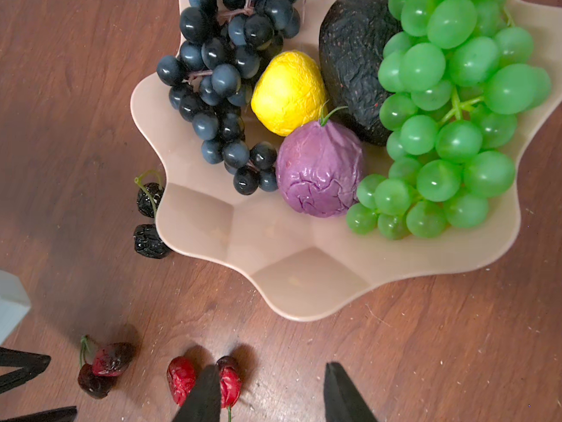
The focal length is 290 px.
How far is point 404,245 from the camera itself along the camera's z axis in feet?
0.53

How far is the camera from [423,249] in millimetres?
153

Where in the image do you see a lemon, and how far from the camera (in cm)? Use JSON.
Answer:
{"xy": [288, 92], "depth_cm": 18.9}

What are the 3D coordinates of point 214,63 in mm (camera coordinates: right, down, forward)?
(-42, -88, 185)

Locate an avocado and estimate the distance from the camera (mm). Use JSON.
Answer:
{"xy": [355, 56], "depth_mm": 172}

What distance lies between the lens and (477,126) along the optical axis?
0.451 feet

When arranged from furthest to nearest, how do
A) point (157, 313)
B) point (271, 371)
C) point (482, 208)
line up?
point (157, 313) > point (271, 371) > point (482, 208)

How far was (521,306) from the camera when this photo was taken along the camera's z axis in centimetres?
18.1

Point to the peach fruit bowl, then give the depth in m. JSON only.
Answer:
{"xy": [279, 248], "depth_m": 0.194}

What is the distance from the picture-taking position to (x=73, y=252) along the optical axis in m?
0.29

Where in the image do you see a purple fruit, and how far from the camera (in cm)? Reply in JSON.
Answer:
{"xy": [319, 169], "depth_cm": 16.8}

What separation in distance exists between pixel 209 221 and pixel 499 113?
167 mm

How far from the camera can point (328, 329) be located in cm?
21.1

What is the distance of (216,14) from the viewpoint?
20.0cm

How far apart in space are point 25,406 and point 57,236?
161mm

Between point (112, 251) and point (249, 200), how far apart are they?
160 millimetres

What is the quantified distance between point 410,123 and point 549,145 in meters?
0.12

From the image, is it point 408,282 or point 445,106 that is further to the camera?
point 408,282

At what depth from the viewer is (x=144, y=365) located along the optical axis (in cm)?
25.2

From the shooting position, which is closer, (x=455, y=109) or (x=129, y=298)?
(x=455, y=109)

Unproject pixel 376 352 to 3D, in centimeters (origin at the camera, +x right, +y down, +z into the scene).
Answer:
(6.5, 9.1, 20.0)
